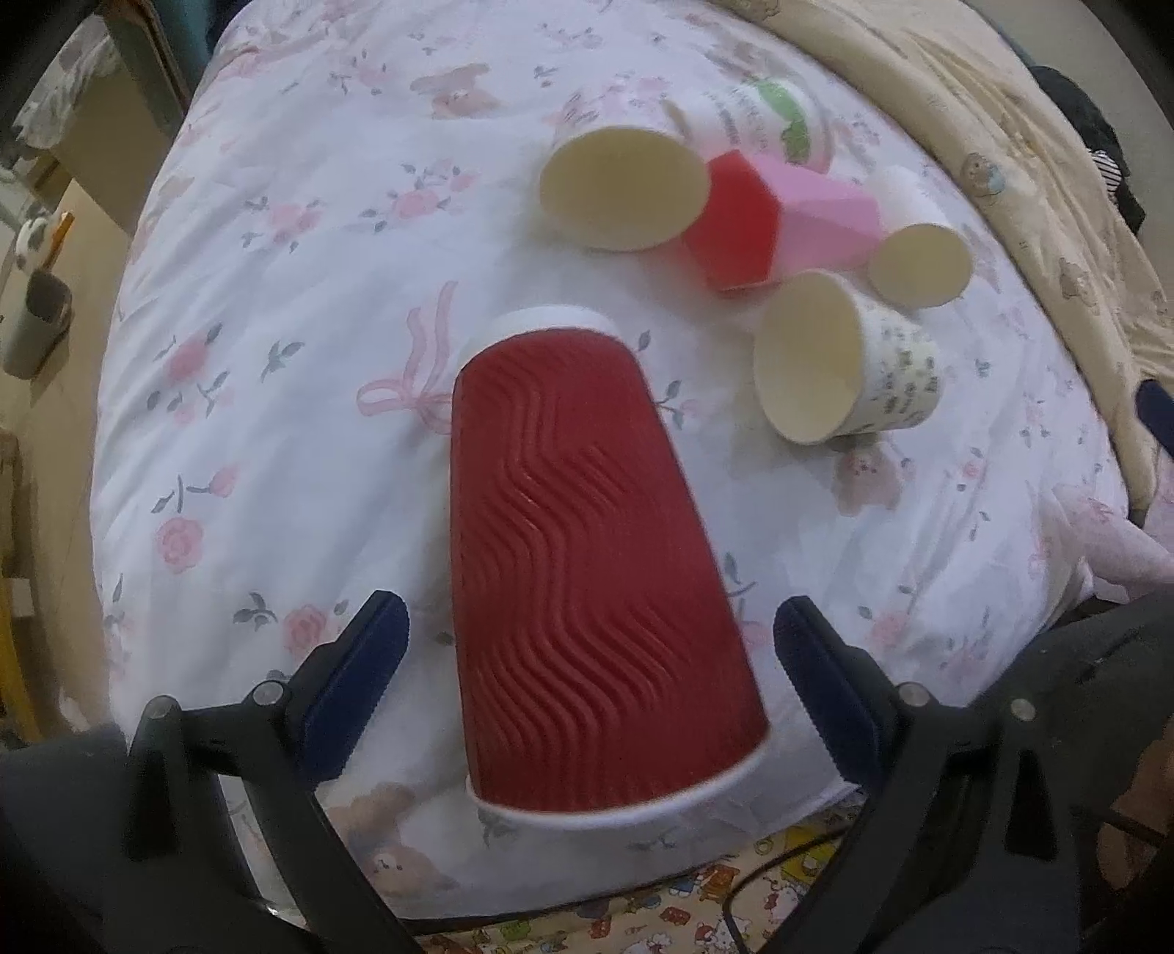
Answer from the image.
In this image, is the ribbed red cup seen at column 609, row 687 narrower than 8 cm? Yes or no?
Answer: Yes
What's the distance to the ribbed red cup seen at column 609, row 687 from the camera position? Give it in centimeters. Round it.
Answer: 8 cm
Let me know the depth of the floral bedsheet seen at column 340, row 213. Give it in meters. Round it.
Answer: 0.17 m
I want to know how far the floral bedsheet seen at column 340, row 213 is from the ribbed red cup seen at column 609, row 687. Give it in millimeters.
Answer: 227 mm
